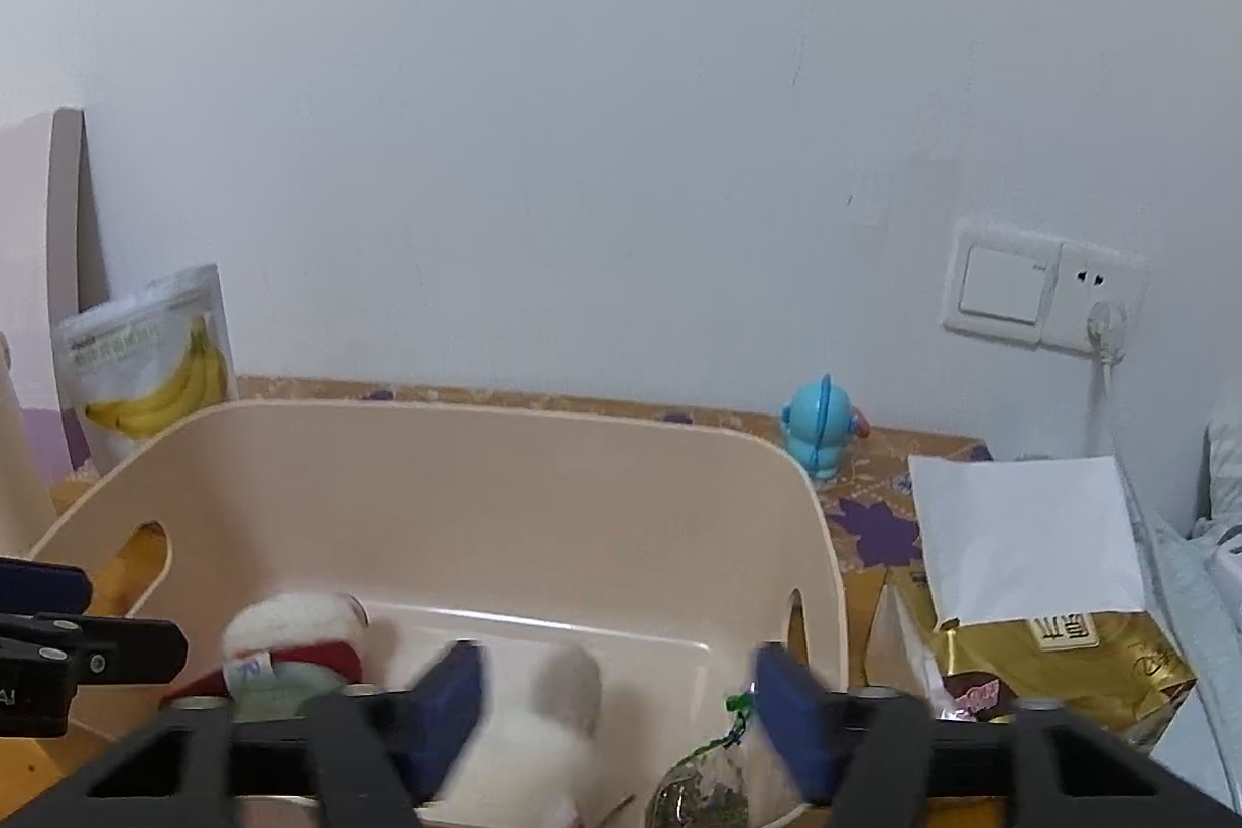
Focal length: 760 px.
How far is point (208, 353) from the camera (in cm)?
44.9
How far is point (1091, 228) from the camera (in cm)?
48.4
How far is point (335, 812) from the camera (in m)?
0.066
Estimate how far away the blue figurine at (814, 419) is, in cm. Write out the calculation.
Actual size ~ 5.4 cm
Edge pixels: (793, 396), (845, 454)
Size in pixels = sqrt((845 - 793)**2 + (454 - 396)**2) = 78 px
Distance = focal length * actual size / size in pixels = 760 * 5.4 / 78 = 52.6 cm
